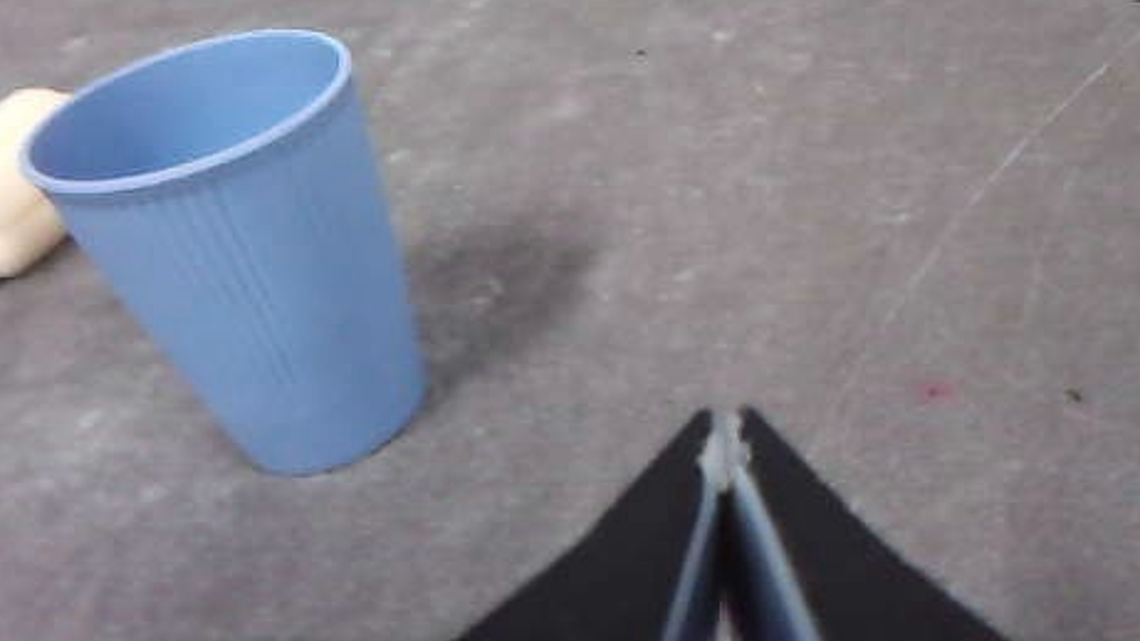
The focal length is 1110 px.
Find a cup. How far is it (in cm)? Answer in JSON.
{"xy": [208, 169], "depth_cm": 25.2}
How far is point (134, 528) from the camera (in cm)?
31.0
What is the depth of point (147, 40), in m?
0.64
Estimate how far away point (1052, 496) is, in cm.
26.6
